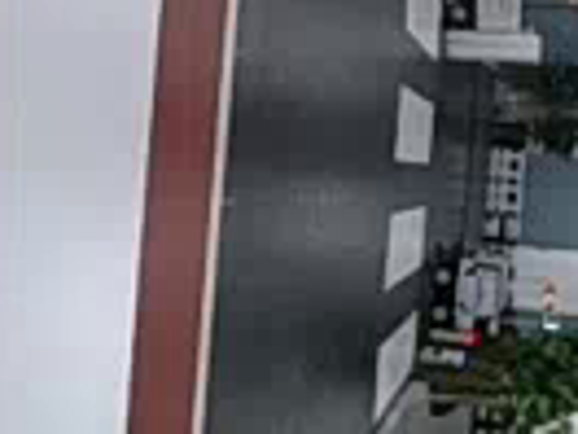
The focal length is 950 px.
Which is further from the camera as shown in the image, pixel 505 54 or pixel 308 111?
pixel 505 54

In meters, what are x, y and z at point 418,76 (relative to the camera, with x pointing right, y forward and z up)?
(1.020, 7.372, 1.104)

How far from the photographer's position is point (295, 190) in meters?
4.322

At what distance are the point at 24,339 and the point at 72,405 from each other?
0.260ft

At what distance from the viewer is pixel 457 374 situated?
8678 millimetres

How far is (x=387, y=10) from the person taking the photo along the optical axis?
597.6 centimetres

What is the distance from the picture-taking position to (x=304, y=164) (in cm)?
438.7

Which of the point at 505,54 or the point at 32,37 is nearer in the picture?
the point at 32,37

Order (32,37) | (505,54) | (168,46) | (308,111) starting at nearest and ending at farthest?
(32,37) < (168,46) < (308,111) < (505,54)

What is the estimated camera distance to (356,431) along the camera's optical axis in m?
6.162

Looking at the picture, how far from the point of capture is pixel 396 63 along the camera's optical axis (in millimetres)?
6479

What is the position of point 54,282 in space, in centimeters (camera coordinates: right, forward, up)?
(-12.9, 54.1, -3.5)

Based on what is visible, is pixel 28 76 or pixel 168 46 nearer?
pixel 28 76

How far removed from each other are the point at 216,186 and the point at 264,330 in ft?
3.151

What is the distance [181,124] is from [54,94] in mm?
2500

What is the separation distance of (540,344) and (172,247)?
670.1 centimetres

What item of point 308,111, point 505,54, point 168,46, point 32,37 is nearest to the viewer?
point 32,37

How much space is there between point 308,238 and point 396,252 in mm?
2565

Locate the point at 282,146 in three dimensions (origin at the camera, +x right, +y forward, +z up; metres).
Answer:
(-0.023, 4.053, 0.303)

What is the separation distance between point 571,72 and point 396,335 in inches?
167.86

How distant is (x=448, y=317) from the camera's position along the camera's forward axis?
9.363 m

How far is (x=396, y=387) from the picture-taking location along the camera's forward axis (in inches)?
300.35

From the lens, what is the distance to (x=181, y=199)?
307.0 cm
